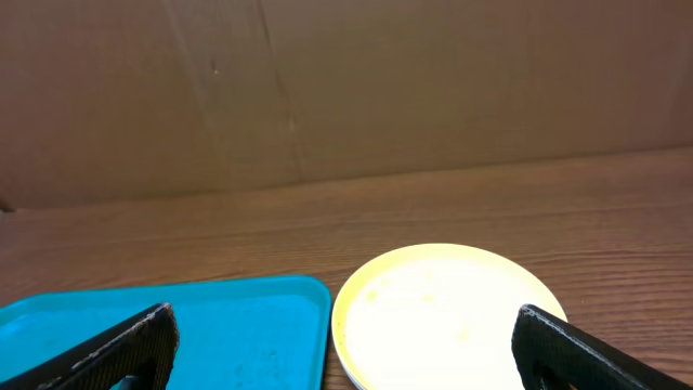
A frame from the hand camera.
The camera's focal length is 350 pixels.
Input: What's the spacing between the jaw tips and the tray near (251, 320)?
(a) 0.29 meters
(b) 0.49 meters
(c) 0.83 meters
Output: (a) 0.29 meters
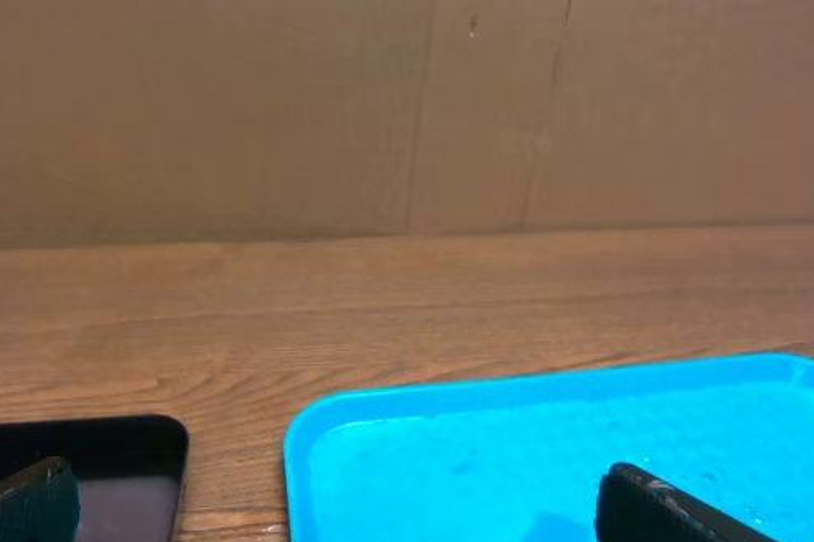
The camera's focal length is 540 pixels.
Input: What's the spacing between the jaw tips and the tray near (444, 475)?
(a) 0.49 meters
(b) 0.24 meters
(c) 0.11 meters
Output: (b) 0.24 meters
